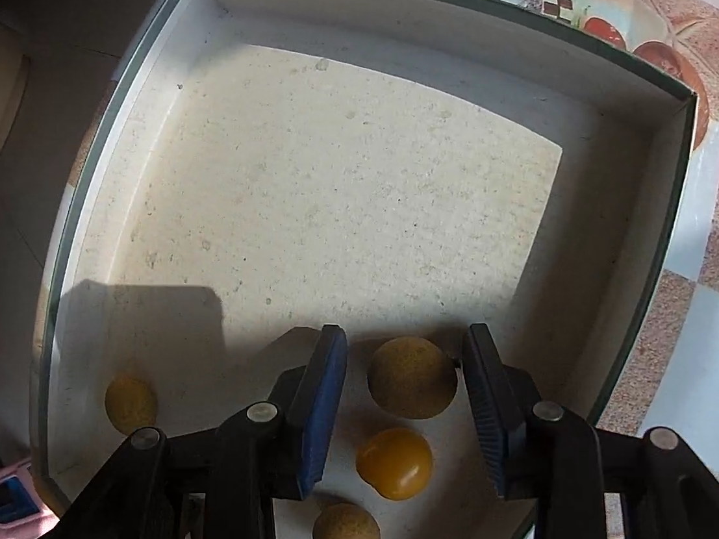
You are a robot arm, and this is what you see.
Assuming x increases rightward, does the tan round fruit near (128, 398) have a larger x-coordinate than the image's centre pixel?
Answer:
no
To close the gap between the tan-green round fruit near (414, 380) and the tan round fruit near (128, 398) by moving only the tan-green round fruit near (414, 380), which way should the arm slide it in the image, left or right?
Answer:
left
